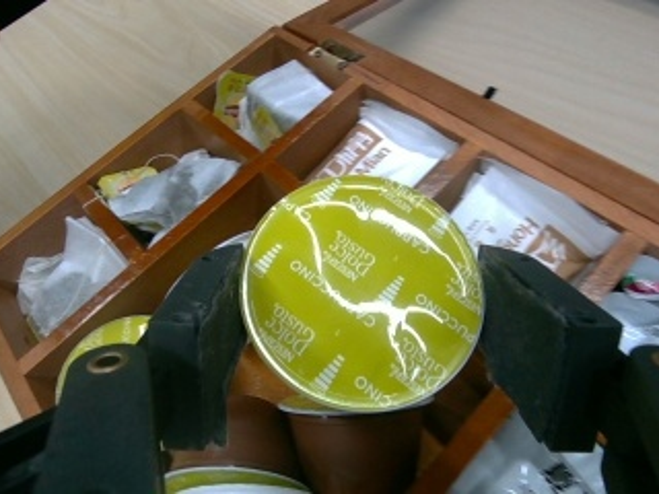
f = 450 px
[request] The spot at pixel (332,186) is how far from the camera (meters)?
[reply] 0.089 m
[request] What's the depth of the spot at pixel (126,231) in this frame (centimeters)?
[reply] 18.5 cm
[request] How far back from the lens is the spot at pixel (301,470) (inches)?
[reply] 5.6 in
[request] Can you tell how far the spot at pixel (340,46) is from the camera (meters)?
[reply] 0.219 m
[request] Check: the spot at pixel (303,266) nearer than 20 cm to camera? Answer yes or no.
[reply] yes
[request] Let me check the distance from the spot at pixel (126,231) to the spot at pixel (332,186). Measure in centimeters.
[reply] 12.9 cm
